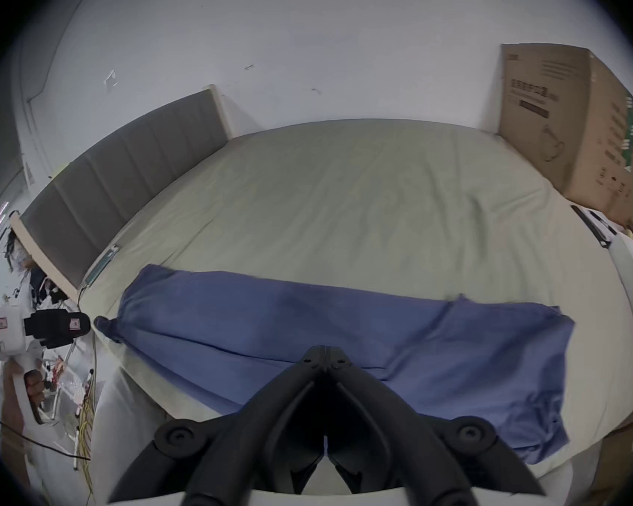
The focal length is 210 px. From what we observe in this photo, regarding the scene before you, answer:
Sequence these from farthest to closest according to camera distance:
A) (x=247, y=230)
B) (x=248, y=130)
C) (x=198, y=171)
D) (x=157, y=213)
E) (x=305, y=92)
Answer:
(x=248, y=130) → (x=305, y=92) → (x=198, y=171) → (x=157, y=213) → (x=247, y=230)

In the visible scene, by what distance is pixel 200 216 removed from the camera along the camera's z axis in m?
0.459

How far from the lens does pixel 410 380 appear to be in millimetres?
155

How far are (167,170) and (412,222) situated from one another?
0.985 meters

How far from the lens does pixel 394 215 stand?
1.086 feet

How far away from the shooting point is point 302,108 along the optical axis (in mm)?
939

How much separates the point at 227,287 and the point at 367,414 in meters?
0.261

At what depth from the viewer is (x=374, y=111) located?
856 millimetres

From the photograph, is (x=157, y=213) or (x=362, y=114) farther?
(x=362, y=114)

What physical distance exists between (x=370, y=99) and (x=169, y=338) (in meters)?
1.131

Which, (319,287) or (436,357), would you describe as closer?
(436,357)

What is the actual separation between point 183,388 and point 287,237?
26.7 centimetres

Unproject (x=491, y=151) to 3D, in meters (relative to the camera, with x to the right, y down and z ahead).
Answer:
(0.602, -0.362, 0.508)

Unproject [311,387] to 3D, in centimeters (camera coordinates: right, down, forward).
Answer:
(-0.2, 5.3, 7.2)

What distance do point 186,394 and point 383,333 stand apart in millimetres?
239

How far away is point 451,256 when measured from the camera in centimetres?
25.4

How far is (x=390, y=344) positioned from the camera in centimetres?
18.5

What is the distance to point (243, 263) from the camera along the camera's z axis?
1.032 ft

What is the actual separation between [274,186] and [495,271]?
466mm

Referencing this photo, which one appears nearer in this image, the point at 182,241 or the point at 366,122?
the point at 182,241

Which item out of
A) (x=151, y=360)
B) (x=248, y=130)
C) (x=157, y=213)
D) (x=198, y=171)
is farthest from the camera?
(x=248, y=130)

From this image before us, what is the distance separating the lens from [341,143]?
0.625 meters

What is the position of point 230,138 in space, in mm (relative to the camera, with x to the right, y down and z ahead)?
(-533, -706, 1117)
